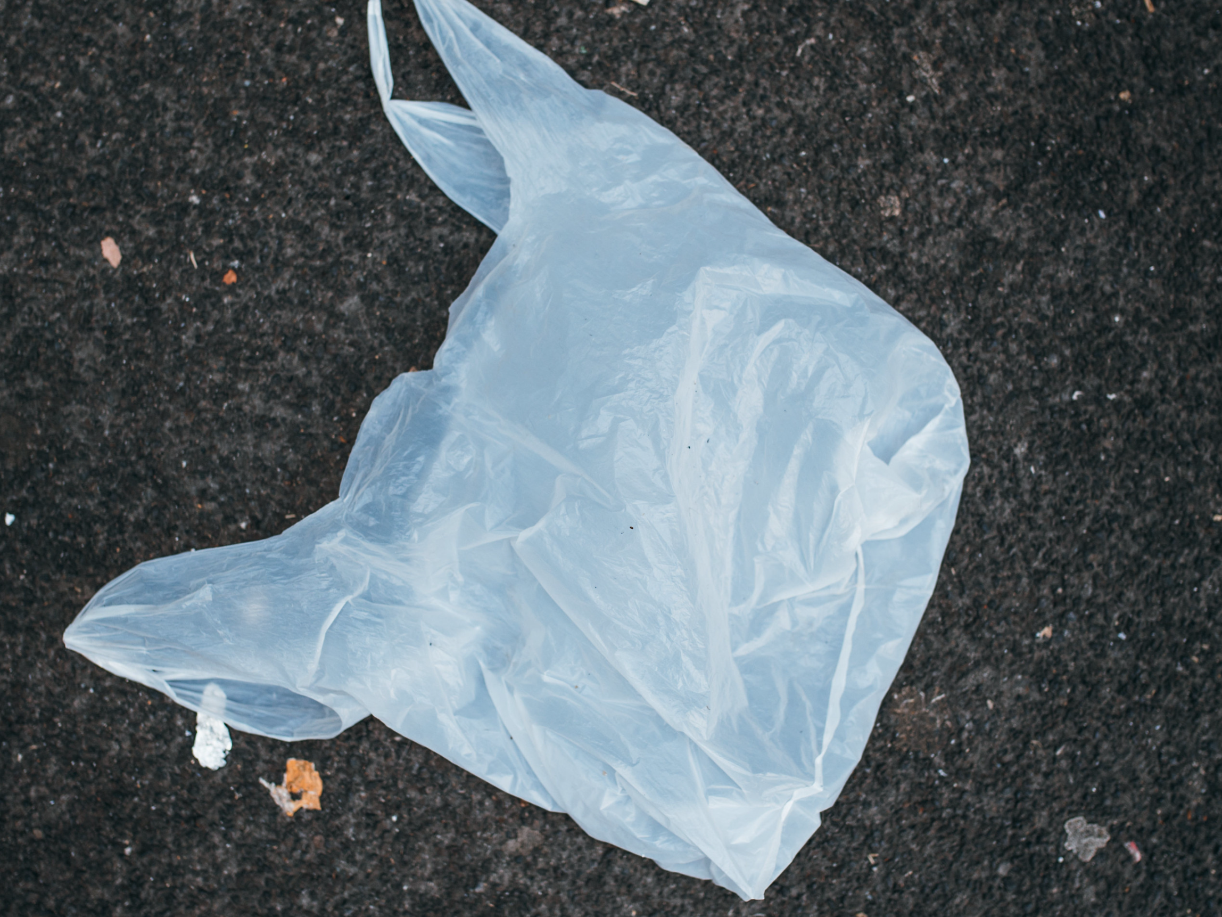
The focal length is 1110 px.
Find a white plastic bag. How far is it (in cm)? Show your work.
Position in the image: (595, 501)
Edge pixels: (486, 774), (720, 181)
Size in the image = sqrt((720 - 486)^2 + (774 - 181)^2) = 637 px
Actual size ≈ 24.9 cm
Depth = focal length * actual size / size in the image = 1110 * 24.9 / 637 = 43.4 cm
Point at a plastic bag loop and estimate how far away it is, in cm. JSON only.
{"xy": [438, 121], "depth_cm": 47.3}
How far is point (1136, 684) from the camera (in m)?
0.50
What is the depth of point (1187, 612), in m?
0.50
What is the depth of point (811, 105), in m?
0.48
